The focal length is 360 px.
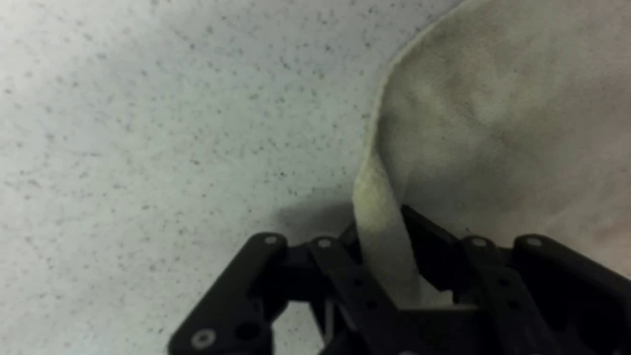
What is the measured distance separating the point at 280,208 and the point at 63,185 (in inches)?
3.16

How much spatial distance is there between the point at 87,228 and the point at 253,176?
66mm

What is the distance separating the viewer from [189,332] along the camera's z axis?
8.5cm

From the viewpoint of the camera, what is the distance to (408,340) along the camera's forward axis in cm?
7.4

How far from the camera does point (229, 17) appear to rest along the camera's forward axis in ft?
0.393

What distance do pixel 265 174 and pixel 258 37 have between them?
0.173 feet

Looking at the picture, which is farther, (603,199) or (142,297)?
(603,199)

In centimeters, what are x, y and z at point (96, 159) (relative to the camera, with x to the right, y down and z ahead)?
(-7.9, -0.7, 12.9)

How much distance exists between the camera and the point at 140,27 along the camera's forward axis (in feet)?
0.377

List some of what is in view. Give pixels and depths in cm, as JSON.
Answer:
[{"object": "cloth", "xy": [502, 108], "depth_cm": 15.5}]

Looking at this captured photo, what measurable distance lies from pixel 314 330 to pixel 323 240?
0.029 metres

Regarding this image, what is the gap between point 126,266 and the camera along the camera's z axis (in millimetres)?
153

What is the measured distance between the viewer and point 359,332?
3.17 inches

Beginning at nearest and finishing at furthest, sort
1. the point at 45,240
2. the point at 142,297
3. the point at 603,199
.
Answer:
the point at 45,240
the point at 142,297
the point at 603,199

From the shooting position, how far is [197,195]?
0.145 metres

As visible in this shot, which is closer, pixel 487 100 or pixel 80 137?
pixel 80 137

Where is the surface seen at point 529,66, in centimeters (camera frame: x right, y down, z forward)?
(8.8, -4.6, 15.0)

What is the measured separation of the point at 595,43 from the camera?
0.498 ft
